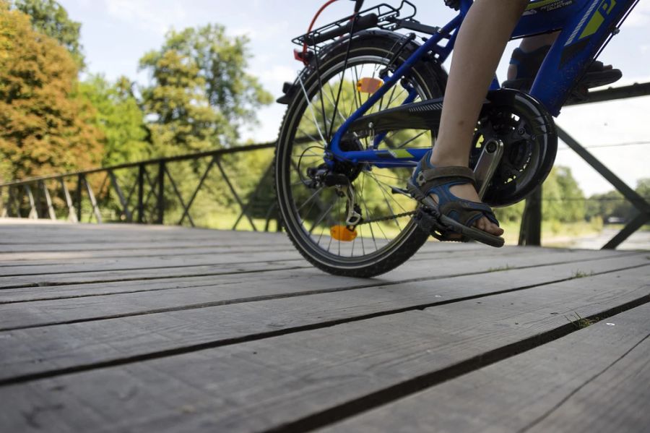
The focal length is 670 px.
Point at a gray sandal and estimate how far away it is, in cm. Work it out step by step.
Position in the image: (449, 204)
Edges: (415, 168), (497, 246)
Apparent span = √((497 − 415)² + (246 − 168)²) = 113 px
Real span ≈ 19.3 cm
Distance from the camera = focal length × real span / apparent span = 670 × 19.3 / 113 = 114.4 cm
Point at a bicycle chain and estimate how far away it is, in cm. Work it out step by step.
Position in the image: (387, 217)
Edges: (355, 225), (417, 212)
Apparent span = √((417 − 355)² + (225 − 212)²) = 63 px
Real span ≈ 12.1 cm
Distance from the camera = focal length × real span / apparent span = 670 × 12.1 / 63 = 128.7 cm
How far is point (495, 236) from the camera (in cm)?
109.2
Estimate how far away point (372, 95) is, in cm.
146.7
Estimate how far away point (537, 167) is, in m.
1.137
